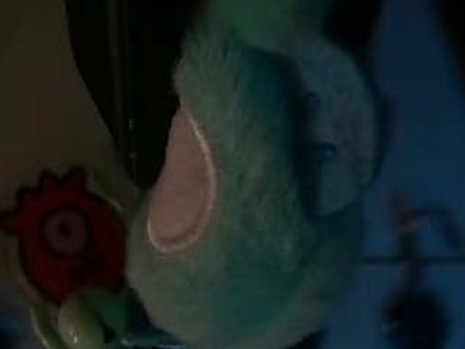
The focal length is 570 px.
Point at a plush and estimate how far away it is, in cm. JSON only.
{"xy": [246, 244], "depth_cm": 6.5}
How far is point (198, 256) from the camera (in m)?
0.068
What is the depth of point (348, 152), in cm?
6.2
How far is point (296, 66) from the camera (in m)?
0.062
